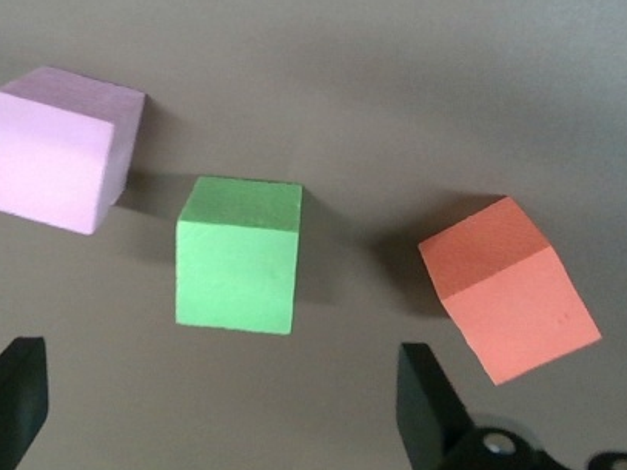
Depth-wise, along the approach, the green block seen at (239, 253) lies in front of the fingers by 0.135m.
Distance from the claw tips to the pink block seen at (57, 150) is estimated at 0.162m.
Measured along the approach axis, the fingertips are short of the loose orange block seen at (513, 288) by 0.131m.
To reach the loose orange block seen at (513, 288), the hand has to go right.
